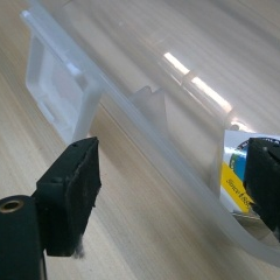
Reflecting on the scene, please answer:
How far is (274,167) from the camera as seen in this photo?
3.07 inches

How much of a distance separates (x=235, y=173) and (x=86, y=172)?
0.08 metres

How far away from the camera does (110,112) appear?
0.751 feet

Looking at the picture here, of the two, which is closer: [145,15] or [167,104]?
[167,104]

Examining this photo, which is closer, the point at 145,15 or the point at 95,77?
the point at 95,77

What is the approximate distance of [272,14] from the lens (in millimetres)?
246

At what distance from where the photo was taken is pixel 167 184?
0.647 feet

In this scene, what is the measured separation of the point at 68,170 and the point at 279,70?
0.22 metres

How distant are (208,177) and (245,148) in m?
0.07

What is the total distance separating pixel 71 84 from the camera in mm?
141

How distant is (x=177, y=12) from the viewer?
0.26 metres

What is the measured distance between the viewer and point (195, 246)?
17.7 cm

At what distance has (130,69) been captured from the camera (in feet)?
0.80

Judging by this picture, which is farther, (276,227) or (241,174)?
(241,174)

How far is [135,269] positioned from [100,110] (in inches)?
5.24

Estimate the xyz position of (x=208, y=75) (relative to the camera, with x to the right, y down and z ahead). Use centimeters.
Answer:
(6.2, -5.9, 22.9)

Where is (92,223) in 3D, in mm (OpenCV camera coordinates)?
(-36, 63, 194)

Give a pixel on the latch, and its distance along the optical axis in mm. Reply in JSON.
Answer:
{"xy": [57, 88], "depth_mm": 160}
